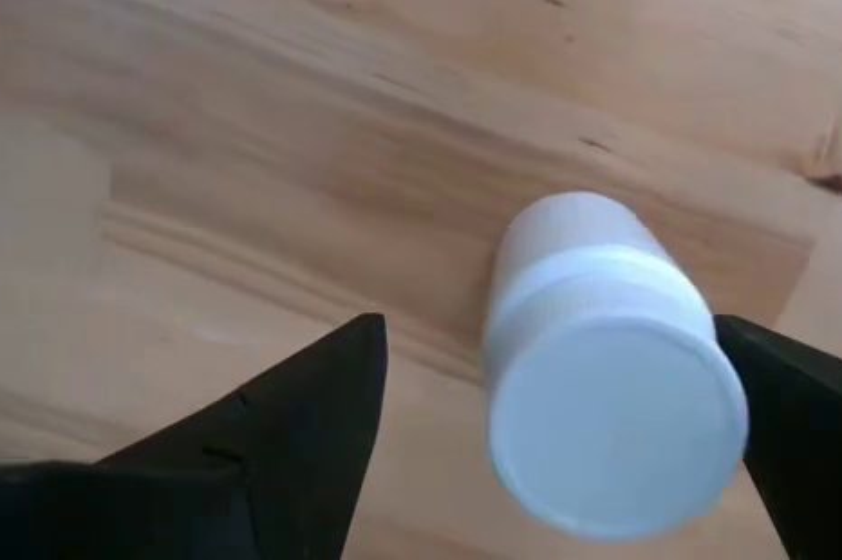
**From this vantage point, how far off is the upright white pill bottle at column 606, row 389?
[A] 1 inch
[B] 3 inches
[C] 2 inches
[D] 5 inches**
B

